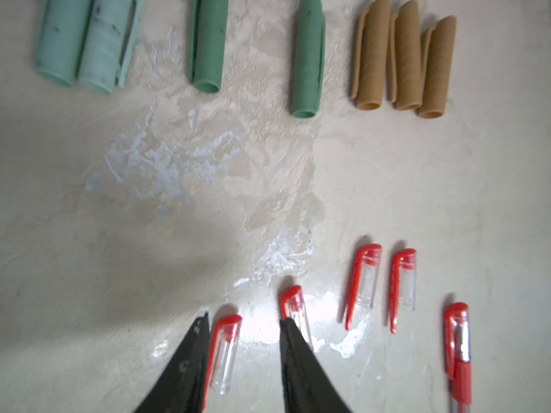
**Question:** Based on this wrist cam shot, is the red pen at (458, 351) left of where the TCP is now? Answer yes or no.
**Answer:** No

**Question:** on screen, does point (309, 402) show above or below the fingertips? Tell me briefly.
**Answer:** Point (309, 402) appears below the fingertips in the frame.

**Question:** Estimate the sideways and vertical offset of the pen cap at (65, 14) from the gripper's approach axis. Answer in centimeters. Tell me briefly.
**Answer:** Move the gripper 7.2 cm left and 10.9 cm up.

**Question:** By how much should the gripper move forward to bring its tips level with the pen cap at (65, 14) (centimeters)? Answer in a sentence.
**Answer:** The fingertips would draw level with the pen cap at (65, 14) after a forward move of 5.6 cm.

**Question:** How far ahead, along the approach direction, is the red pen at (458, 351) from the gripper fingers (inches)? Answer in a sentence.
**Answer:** Along the tool axis, the red pen at (458, 351) sits beyond the tool tip by 1.4 in.

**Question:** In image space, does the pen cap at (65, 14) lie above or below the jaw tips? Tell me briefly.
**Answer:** The pen cap at (65, 14) appears above the jaw tips in the shot.

